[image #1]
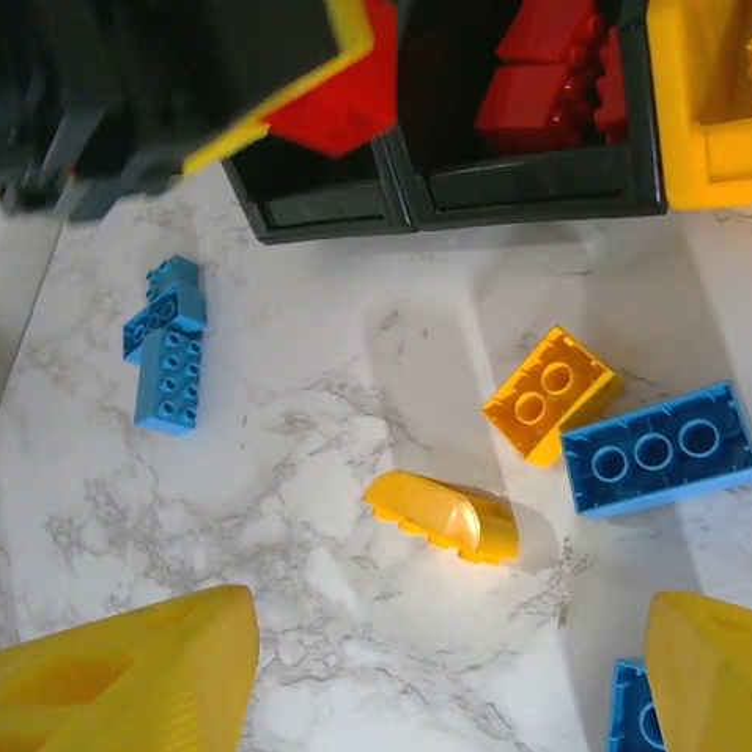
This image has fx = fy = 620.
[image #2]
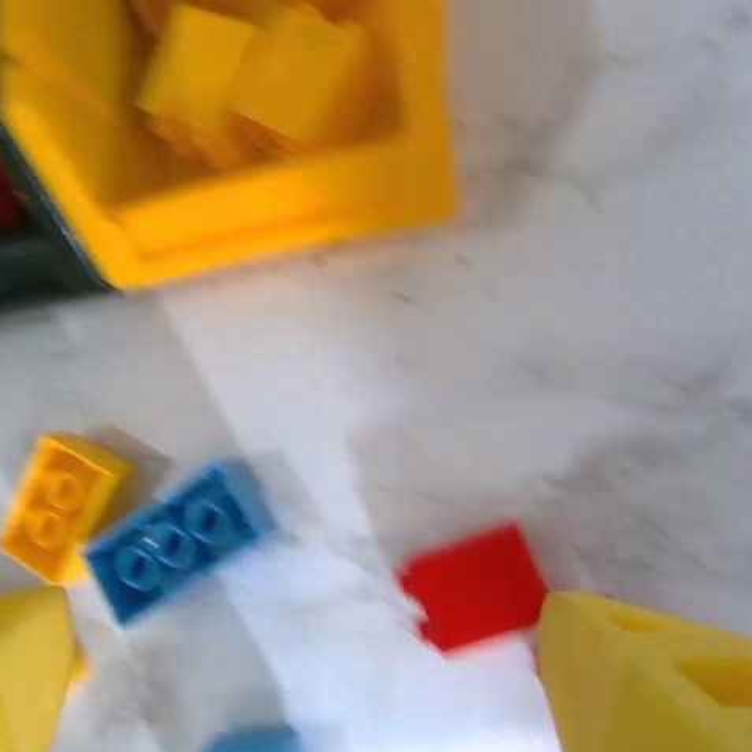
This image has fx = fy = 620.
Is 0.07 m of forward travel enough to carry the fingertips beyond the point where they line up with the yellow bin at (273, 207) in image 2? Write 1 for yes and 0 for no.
0

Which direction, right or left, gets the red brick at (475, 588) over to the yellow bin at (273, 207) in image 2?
left

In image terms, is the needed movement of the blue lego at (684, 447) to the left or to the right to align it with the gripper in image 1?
left

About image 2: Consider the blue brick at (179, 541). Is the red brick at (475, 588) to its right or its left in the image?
right

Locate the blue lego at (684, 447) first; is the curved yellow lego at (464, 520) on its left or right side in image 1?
left

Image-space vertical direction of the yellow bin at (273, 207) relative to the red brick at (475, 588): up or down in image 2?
up

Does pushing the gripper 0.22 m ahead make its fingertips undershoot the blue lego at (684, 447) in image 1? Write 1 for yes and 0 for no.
0

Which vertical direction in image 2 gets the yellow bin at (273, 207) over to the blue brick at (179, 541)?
down

